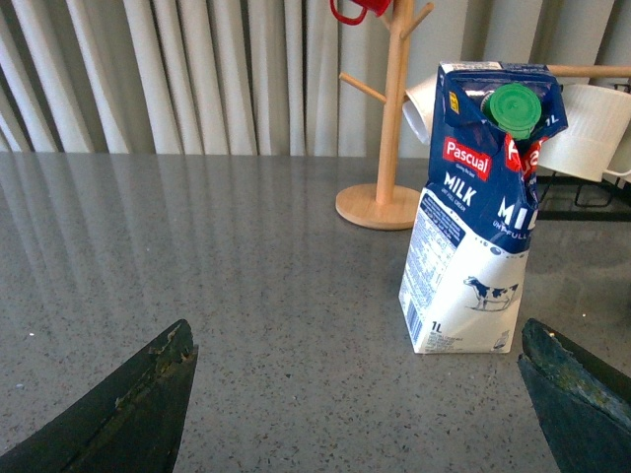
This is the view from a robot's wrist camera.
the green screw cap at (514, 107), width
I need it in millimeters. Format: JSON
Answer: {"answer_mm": 30}
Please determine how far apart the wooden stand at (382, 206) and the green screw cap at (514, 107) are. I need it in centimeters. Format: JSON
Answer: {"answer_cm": 28.7}
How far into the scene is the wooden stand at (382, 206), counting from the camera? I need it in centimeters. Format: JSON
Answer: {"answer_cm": 50.7}
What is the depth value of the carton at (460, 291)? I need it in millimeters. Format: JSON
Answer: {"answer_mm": 258}
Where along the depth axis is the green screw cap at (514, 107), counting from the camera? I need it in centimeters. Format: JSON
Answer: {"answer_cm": 22.3}
